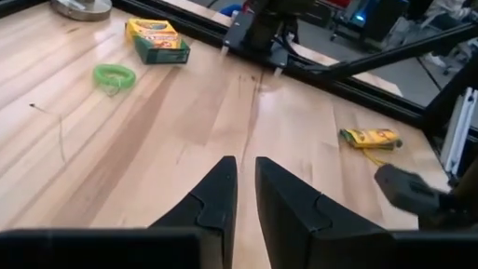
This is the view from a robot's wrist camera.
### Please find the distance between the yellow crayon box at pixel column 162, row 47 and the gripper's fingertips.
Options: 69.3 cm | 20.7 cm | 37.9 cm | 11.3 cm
37.9 cm

